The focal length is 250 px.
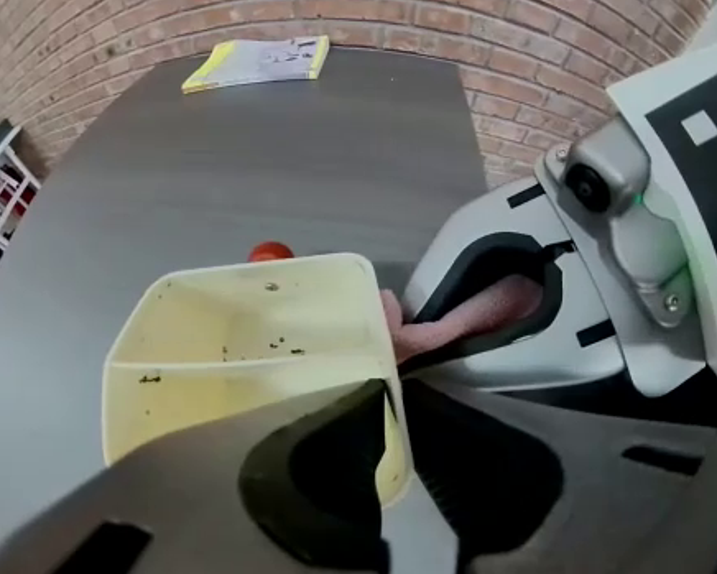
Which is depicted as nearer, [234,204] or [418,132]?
[234,204]

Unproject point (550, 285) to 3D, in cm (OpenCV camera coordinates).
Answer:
(7.1, 0.1, 7.6)

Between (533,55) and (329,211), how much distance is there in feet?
1.938

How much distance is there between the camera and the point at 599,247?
6.2 cm

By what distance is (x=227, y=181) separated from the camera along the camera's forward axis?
0.252 meters

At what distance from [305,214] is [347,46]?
0.488 metres

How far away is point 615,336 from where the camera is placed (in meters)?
0.058

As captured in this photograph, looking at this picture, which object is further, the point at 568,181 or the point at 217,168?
the point at 217,168

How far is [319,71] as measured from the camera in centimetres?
35.6

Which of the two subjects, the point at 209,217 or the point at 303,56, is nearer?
the point at 209,217

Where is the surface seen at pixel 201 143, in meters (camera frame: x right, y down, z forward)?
(-0.220, -0.186, 0.281)

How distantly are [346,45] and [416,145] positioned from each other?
39.3 centimetres

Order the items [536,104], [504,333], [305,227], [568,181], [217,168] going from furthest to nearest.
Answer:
1. [536,104]
2. [217,168]
3. [305,227]
4. [504,333]
5. [568,181]

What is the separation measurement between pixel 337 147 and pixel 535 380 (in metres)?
0.295

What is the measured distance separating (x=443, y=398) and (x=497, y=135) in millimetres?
716

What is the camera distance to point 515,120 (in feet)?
1.554

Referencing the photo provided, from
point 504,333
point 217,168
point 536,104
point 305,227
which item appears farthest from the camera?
point 536,104

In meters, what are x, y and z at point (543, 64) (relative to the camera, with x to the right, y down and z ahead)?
(0.401, -0.492, 0.328)

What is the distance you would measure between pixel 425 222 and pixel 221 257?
0.194 meters

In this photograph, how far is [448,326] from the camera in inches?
4.02

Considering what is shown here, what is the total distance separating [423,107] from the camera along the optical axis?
0.306 m

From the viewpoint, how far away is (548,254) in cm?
8.1

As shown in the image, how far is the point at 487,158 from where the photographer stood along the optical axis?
0.600 m
